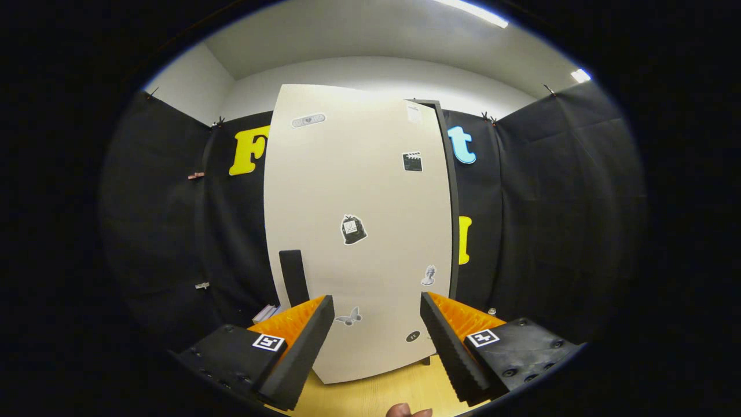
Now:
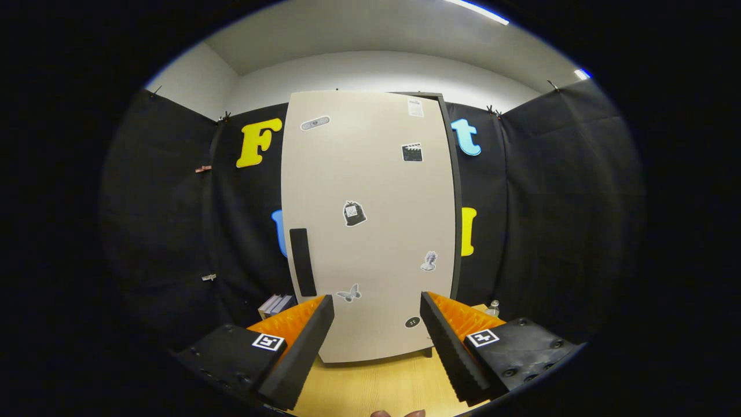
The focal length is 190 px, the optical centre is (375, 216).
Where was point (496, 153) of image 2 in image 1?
[491, 160]
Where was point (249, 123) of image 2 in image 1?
[243, 129]
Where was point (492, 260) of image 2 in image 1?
[488, 268]
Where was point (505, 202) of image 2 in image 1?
[501, 210]
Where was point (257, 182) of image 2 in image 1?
[249, 191]
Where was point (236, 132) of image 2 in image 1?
[229, 138]
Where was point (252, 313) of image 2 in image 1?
[243, 326]
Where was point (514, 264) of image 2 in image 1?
[512, 271]
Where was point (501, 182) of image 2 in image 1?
[497, 189]
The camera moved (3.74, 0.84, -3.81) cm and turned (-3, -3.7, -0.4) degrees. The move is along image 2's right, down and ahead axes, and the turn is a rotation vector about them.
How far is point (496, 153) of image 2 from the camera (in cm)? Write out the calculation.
In image 1: (491, 160)
Lens distortion: too large to triangulate
Depth ≈ 91.7 cm
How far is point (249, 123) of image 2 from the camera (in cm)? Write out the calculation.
In image 1: (243, 129)
Lens distortion: too large to triangulate
Depth ≈ 89.9 cm
